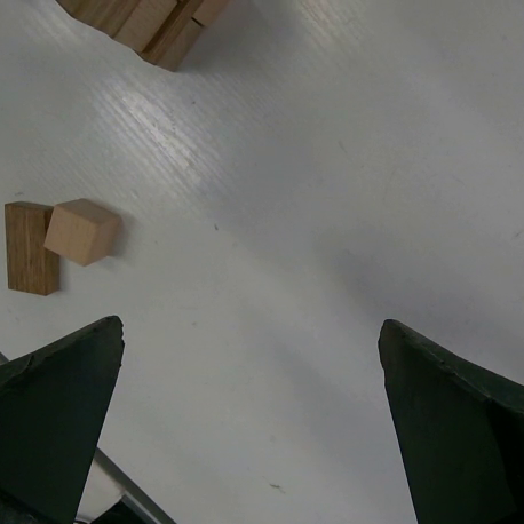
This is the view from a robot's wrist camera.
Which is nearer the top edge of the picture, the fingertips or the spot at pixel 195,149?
the spot at pixel 195,149
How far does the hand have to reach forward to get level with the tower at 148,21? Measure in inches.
5.2 inches
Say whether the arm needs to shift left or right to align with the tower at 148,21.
left
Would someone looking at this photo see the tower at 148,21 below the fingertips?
no
